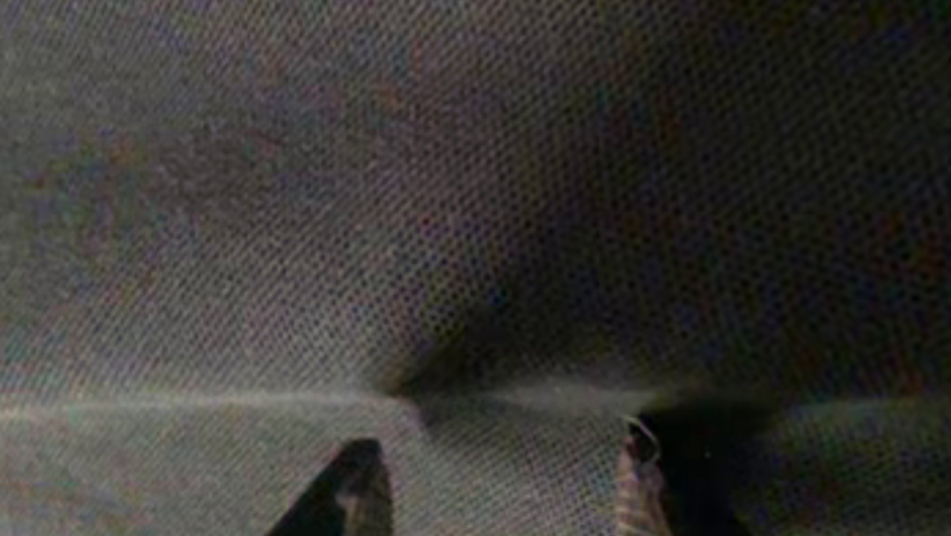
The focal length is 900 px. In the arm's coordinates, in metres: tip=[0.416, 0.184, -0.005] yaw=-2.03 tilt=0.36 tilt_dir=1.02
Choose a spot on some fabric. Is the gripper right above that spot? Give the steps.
Fabric: pixel (452, 48)
Spot straight below the gripper: (526, 456)
Offset right in the image ≈ -0.009 m
Offset up in the image ≈ 0.047 m
Image right, in the arm's axes = (cos(yaw), sin(yaw)) = (cos(-2.03), sin(-2.03)) = (-0.443, -0.896)
Image up, in the arm's axes = (-sin(yaw), cos(yaw)) = (0.896, -0.443)
Move = offset right × image right + offset up × image up = -0.009 × (-0.443, -0.896) + 0.047 × (0.896, -0.443) = (0.046, -0.013) m
Target = tip + move = (0.416, 0.184) + (0.046, -0.013) = (0.462, 0.171) m
Distance to move = √(0.046² + (-0.013)²) = 0.048 m
Lined up (within 0.02 m)? 0.048 ≥ 0.02, so no
